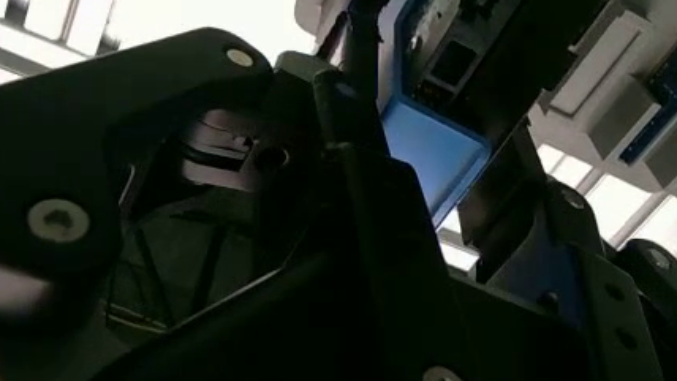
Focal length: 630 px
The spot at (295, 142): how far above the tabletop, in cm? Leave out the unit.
16.5

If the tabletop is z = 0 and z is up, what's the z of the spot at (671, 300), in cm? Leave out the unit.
18.5

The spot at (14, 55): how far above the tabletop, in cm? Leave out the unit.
0.0

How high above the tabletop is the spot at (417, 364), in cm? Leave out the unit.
21.8

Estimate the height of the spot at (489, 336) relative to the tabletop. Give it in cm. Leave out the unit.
20.4

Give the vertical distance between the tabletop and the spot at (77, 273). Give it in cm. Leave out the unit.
21.5

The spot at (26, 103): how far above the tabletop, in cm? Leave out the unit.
19.3

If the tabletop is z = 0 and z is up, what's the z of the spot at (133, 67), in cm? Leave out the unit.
17.7

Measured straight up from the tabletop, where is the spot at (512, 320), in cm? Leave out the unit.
20.0

